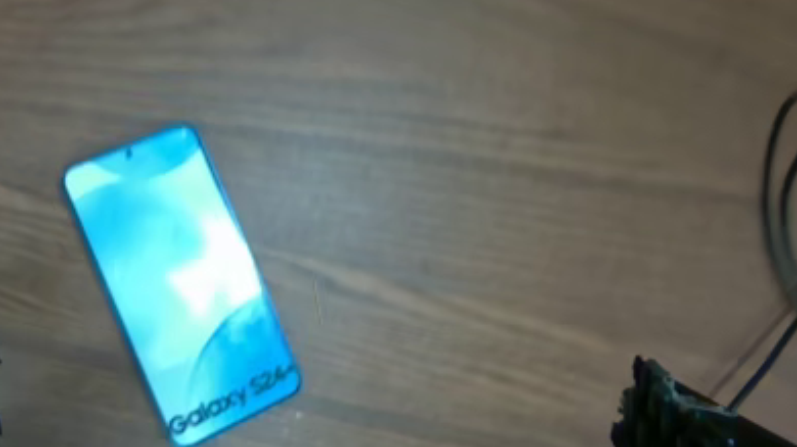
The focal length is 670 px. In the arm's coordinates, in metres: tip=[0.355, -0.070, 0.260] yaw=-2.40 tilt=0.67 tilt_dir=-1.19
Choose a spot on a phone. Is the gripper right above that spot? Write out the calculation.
Phone: pixel (146, 196)
Spot straight below the gripper: (175, 311)
Offset right in the picture: about -0.017 m
Offset up in the picture: about 0.059 m
Picture right, in the arm's axes = (cos(yaw), sin(yaw)) = (cos(-2.40), sin(-2.40)) = (-0.737, -0.675)
Picture up, in the arm's axes = (-sin(yaw), cos(yaw)) = (0.675, -0.737)
Move = offset right * picture right + offset up * picture up = -0.017 * (-0.737, -0.675) + 0.059 * (0.675, -0.737) = (0.052, -0.032) m
Goal = tip + move = (0.355, -0.070) + (0.052, -0.032) = (0.407, -0.102) m
Length of the move = sqrt(0.052^2 + (-0.032)^2) = 0.061 m
Lined up (within 0.02 m)? 0.061 >= 0.02, so no
